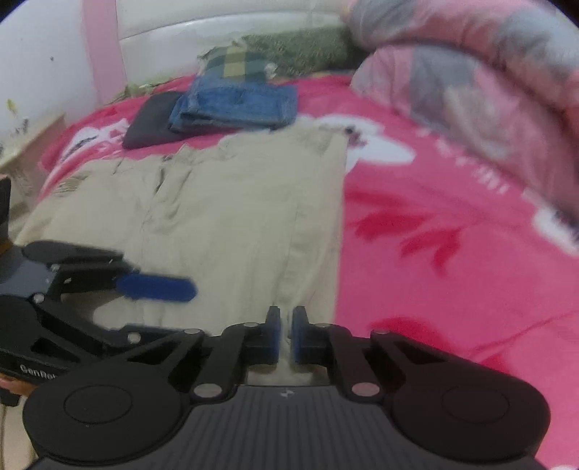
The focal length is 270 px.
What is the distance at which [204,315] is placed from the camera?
0.521 ft

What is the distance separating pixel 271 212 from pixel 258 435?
18.9 cm

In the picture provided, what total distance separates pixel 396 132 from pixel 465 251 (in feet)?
0.830

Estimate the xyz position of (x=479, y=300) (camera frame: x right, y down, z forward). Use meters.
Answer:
(0.151, 0.042, 0.169)

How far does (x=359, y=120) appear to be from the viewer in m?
0.398

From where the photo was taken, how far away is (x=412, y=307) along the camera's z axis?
0.563ft

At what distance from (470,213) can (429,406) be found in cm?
26.5

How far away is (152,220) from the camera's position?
21.8 centimetres

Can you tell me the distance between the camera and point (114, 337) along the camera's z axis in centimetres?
10.1

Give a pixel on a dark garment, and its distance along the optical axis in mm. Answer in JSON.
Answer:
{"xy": [148, 122], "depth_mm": 365}

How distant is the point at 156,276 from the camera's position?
0.548ft

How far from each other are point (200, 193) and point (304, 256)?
5.44 inches

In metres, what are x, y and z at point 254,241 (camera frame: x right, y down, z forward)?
(-0.023, -0.005, 0.199)

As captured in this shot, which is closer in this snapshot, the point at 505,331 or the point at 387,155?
the point at 505,331

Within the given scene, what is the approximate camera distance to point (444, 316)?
164 millimetres

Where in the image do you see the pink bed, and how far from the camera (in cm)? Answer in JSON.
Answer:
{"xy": [434, 235], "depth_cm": 22.0}

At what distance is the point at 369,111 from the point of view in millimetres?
440

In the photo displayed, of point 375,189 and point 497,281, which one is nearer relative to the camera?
point 497,281

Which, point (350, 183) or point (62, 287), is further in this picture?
point (350, 183)
